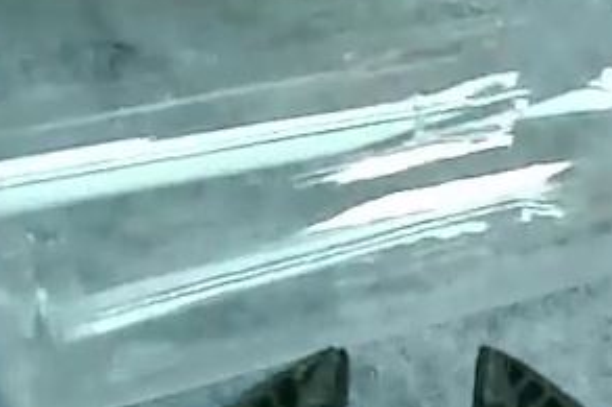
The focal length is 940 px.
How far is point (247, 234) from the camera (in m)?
0.147
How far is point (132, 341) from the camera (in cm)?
14.0
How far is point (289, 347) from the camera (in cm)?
14.5
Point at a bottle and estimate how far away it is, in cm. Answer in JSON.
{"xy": [163, 247], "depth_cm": 14.4}
